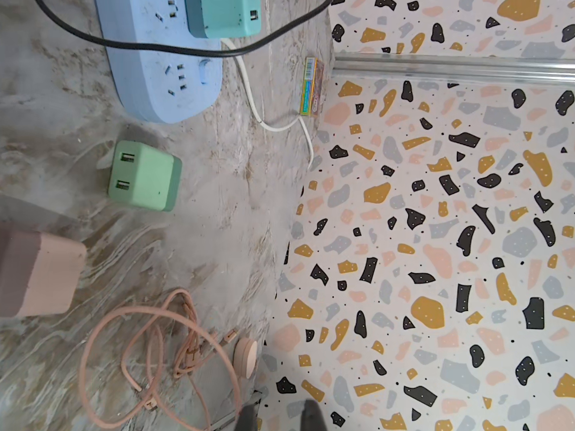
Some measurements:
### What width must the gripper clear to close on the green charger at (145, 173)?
4.7 cm

